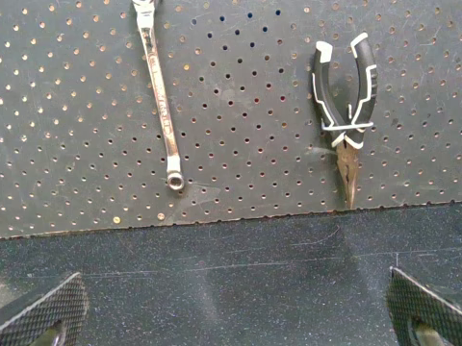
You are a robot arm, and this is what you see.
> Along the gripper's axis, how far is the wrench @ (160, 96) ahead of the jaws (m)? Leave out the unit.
0.225
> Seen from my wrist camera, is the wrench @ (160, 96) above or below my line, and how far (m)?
up by 0.007
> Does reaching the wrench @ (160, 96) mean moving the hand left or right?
left
